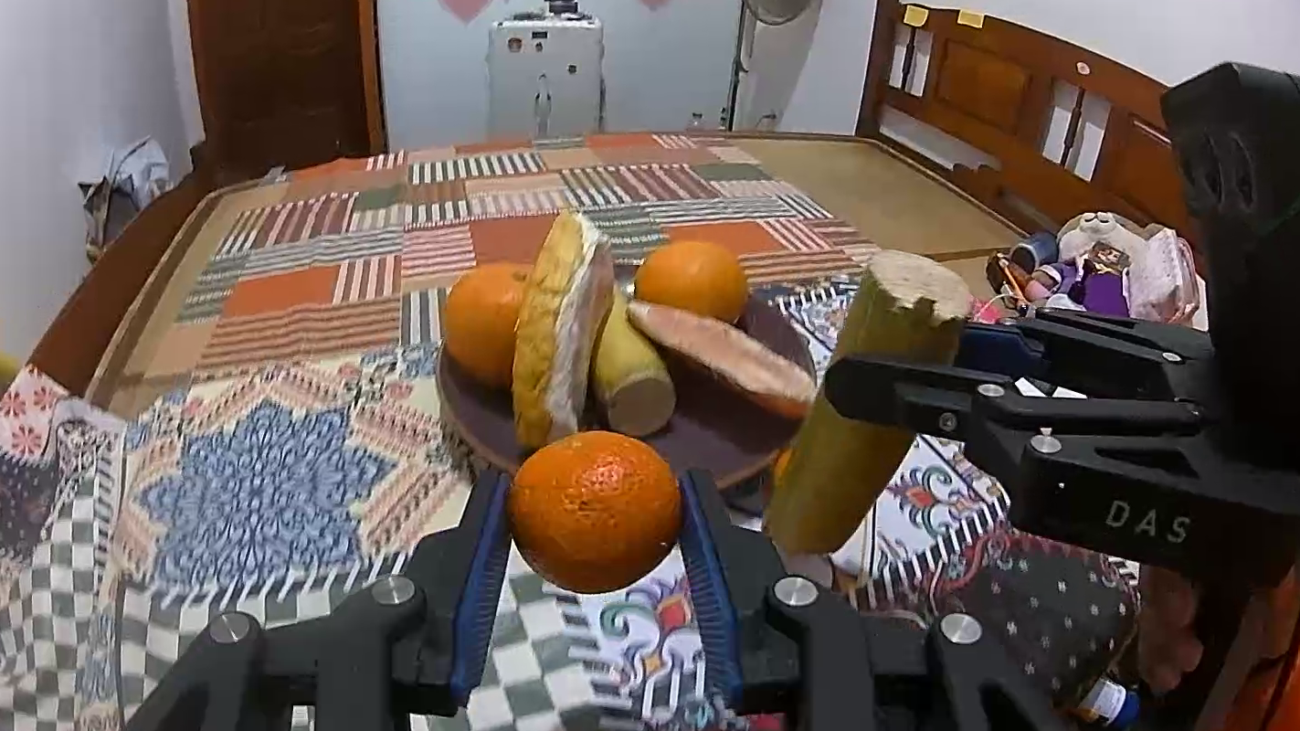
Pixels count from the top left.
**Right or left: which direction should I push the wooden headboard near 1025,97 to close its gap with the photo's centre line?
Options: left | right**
left

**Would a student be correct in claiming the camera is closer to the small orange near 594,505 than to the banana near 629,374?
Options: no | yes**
yes

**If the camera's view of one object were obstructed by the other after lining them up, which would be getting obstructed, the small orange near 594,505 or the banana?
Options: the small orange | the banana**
the banana

